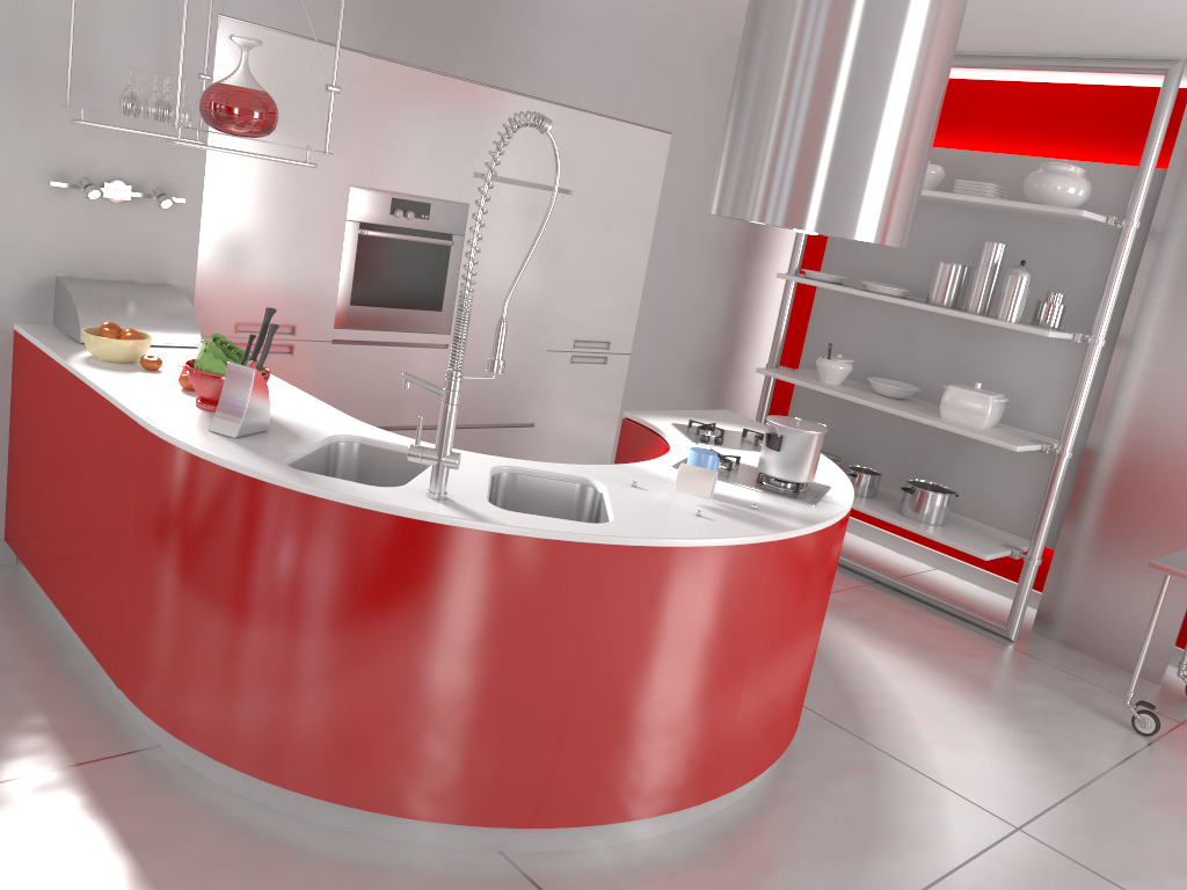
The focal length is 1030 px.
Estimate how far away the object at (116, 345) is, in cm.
326.4
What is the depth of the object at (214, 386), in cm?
292.1
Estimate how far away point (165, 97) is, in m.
3.09
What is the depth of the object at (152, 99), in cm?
318.9
